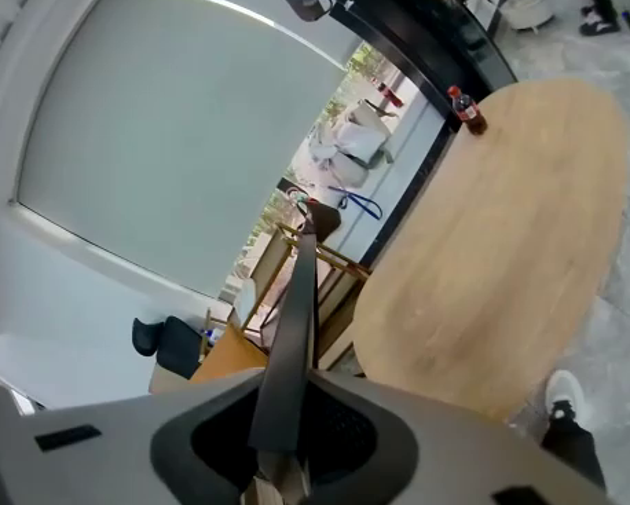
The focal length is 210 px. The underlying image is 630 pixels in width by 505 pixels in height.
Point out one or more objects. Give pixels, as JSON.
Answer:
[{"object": "table", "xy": [512, 238]}]

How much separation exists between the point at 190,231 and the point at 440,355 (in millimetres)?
1326

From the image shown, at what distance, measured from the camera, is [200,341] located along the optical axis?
940 millimetres

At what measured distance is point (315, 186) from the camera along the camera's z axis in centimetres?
123.0

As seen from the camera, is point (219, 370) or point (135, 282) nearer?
point (219, 370)

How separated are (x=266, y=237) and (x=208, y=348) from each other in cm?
82.5

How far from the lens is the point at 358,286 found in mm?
1290

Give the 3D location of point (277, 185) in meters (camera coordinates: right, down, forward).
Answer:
(-0.223, -0.410, 1.219)

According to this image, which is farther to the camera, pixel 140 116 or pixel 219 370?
pixel 140 116

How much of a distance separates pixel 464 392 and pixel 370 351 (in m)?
0.254

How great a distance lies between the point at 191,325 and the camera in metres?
1.070

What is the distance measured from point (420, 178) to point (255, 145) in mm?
1005

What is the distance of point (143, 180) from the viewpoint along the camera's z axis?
3.147 ft

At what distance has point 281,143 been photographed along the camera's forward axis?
1.137 meters

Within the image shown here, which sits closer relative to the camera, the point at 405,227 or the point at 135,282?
the point at 405,227

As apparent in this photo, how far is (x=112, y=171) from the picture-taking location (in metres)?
0.870

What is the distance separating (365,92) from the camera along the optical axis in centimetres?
114.8

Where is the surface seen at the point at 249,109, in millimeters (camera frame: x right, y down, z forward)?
(-347, -812, 1020)
